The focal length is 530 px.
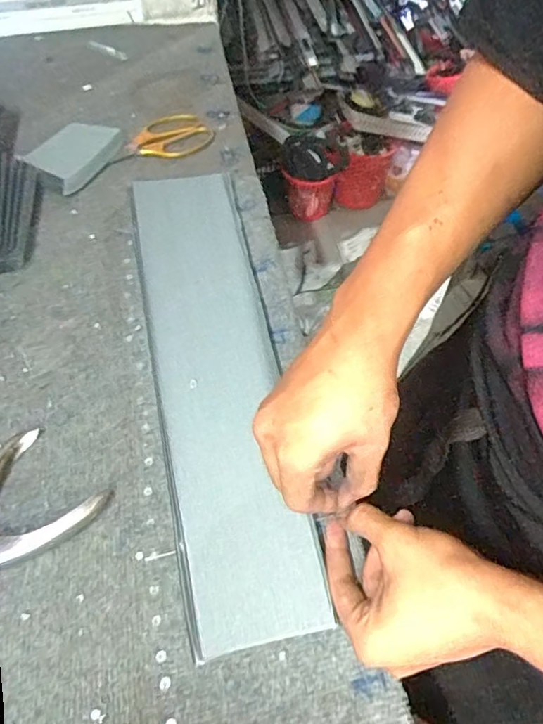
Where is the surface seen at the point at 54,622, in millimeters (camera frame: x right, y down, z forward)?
(-152, 183, 369)

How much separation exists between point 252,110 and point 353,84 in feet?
1.24

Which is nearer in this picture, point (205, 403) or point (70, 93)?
point (205, 403)

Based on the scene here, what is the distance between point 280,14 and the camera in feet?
5.26

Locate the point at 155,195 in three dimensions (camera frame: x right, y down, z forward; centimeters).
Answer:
(-13.5, -19.4, 61.2)

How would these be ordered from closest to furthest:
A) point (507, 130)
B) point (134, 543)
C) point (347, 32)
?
point (507, 130), point (134, 543), point (347, 32)

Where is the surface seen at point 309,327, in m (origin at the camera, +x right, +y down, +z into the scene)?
(0.121, -0.108, 1.664)

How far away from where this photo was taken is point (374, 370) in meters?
0.33

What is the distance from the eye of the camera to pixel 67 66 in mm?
827

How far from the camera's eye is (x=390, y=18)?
5.933 feet

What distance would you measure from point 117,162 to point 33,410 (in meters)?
0.36

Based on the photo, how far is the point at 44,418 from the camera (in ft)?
1.52

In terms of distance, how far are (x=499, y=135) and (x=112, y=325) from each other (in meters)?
0.37

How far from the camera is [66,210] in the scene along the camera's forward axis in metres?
0.63

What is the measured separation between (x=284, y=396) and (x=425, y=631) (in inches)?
6.46

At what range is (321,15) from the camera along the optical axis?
1.67 m

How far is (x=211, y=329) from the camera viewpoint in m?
0.50

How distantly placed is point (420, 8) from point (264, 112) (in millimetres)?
665

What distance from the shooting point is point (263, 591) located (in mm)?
362

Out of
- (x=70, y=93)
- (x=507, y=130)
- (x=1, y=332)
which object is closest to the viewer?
(x=507, y=130)

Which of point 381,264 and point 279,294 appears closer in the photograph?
point 381,264

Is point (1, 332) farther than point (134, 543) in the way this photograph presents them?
Yes

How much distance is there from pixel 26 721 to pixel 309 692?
18.2cm
